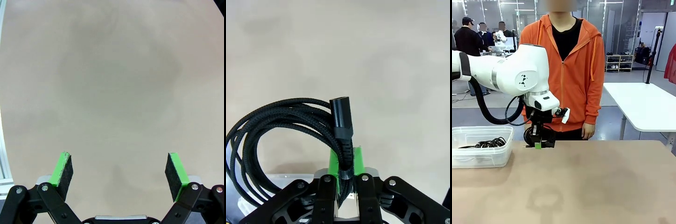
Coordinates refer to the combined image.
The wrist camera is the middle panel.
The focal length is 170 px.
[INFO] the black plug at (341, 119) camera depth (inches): 4.8
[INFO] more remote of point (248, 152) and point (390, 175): point (390, 175)
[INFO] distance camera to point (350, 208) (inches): 17.0
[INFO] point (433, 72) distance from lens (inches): 10.7
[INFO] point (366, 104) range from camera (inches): 12.2
